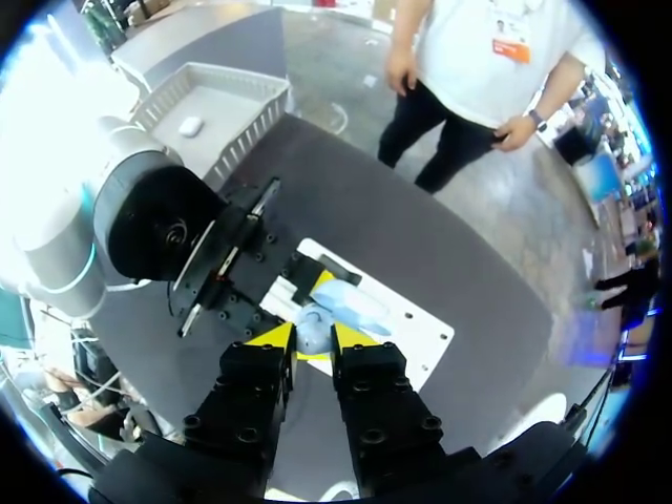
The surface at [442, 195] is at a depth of 1122 mm.
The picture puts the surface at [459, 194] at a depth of 1130 mm.
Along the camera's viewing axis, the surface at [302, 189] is 352 mm out.
